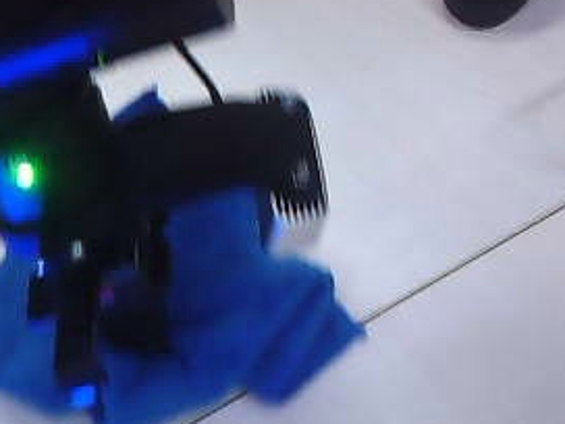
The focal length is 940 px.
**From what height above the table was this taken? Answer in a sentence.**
The camera is 40.5 centimeters above the table.

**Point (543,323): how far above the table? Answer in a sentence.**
Measured up from the table, point (543,323) is at 0.0 centimeters.

